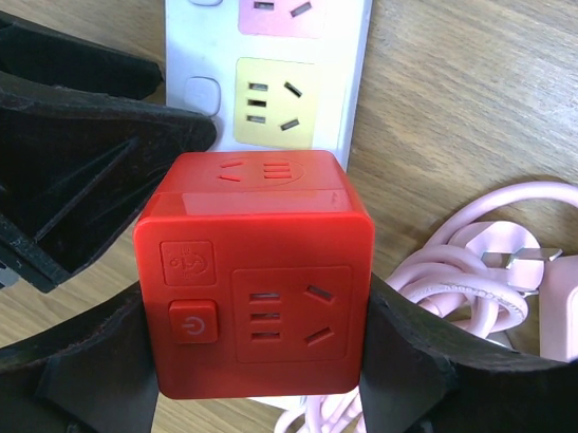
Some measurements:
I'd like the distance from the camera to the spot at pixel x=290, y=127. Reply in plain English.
Along the camera's viewing axis, the spot at pixel x=290, y=127 is 167 mm out.
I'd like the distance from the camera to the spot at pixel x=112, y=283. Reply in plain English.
Along the camera's viewing axis, the spot at pixel x=112, y=283 is 261 mm out.
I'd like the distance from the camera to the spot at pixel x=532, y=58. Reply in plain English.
Along the camera's viewing axis, the spot at pixel x=532, y=58 is 165 mm out.
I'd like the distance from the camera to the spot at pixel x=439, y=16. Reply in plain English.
Along the camera's viewing axis, the spot at pixel x=439, y=16 is 168 mm out.
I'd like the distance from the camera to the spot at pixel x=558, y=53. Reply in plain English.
Along the camera's viewing axis, the spot at pixel x=558, y=53 is 163 mm out.
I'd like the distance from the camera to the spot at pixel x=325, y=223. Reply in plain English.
Along the camera's viewing axis, the spot at pixel x=325, y=223 is 102 mm out.
